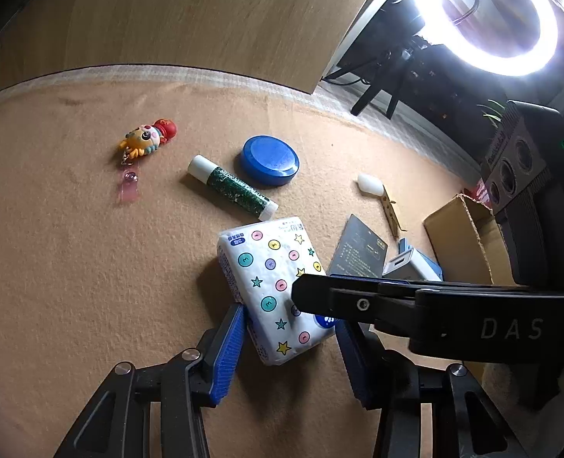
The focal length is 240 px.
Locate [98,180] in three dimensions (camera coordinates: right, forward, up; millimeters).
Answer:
(-130, 130, 37)

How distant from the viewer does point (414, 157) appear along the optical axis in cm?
37.0

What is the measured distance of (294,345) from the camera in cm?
10.9

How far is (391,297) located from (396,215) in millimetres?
176

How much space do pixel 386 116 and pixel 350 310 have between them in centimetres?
47.5

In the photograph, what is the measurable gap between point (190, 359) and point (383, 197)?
0.779 ft

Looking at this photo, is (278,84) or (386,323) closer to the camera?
(386,323)

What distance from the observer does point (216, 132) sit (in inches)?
7.68

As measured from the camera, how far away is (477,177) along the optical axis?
2.188ft

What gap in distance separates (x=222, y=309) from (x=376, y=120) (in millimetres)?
412

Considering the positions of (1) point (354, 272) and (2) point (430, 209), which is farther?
(2) point (430, 209)

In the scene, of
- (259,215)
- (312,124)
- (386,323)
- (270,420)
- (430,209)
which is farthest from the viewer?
(430,209)

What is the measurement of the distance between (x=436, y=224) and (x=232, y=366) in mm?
272

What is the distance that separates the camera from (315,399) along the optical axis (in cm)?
11.9

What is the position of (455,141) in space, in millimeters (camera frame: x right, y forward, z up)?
(589, 627, 314)

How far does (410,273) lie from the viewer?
0.17 m

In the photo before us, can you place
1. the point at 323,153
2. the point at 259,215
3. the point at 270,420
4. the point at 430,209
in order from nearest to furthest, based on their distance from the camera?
1. the point at 270,420
2. the point at 259,215
3. the point at 323,153
4. the point at 430,209

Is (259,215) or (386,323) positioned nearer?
(386,323)

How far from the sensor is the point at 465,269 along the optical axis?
20.4 cm

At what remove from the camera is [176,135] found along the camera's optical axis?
0.578 ft

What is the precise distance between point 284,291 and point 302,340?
2.7cm

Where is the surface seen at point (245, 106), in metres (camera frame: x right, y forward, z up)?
(-0.039, 0.232, 0.132)

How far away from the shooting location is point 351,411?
12.2 centimetres
